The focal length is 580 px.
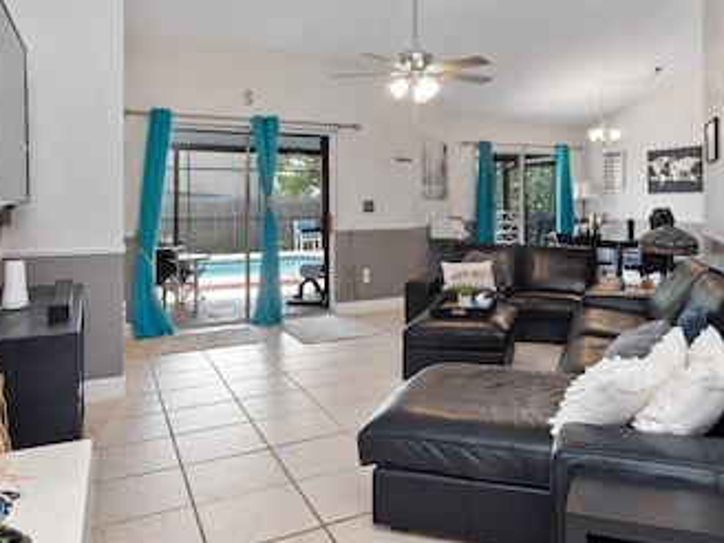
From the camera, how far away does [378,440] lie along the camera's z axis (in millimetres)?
2230

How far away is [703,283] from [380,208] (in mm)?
4288

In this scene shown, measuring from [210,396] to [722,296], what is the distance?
311cm

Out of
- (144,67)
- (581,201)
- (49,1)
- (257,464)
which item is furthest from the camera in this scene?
(581,201)

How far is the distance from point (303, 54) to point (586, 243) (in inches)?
162

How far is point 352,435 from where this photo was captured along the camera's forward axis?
10.7 feet

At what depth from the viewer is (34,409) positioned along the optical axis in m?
2.50

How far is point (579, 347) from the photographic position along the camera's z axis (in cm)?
321

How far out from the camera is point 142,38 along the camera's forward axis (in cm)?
566

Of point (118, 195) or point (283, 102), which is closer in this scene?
point (118, 195)

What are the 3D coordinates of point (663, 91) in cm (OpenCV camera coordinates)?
(432, -258, 756)

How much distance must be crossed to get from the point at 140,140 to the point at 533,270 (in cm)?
389

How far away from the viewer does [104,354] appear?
409cm

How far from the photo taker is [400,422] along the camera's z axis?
7.28ft

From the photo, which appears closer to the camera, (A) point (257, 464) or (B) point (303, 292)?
(A) point (257, 464)

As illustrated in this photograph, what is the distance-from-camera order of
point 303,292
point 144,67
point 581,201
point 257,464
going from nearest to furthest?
point 257,464 → point 144,67 → point 303,292 → point 581,201

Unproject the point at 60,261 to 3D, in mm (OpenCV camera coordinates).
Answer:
(-1826, -95, 3933)

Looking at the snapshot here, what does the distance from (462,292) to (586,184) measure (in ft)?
19.0

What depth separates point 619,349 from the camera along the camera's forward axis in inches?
97.5

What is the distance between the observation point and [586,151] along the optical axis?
920 centimetres

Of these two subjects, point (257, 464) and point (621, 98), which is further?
point (621, 98)

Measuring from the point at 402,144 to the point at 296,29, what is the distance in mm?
1839

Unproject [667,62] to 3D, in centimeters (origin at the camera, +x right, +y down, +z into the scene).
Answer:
(394, -269, 675)
